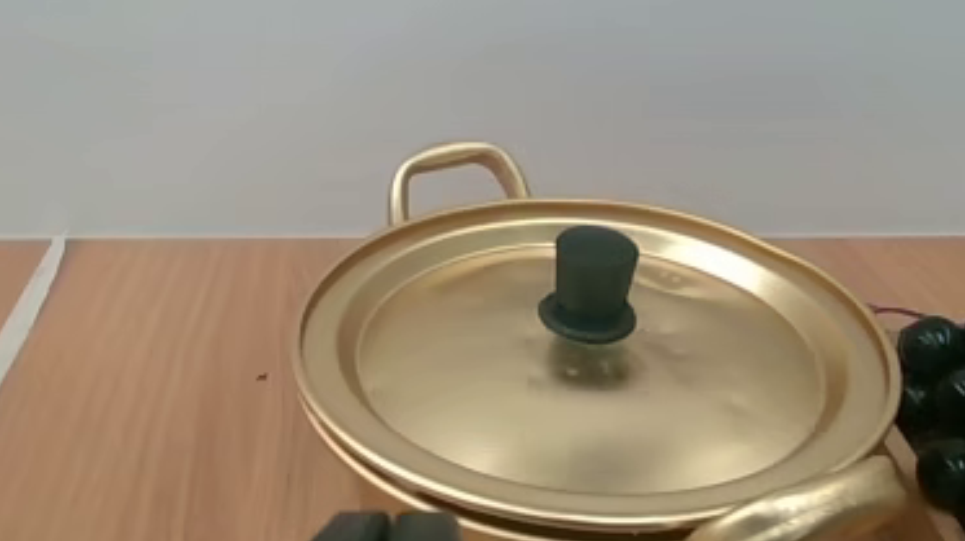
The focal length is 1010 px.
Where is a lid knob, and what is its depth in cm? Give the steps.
Location: (596, 257)
Edge pixels: (586, 342), (590, 226)
Size in pixels = sqrt((590 - 586)**2 + (342 - 226)**2) = 116 px
True size ~ 3.2 cm
Distance = focal length * true size / size in pixels = 1010 * 3.2 / 116 = 27.9 cm
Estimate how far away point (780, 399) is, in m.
0.27
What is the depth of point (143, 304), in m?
0.43
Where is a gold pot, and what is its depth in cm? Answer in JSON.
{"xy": [642, 399], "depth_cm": 26.2}
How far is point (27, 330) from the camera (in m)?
0.41
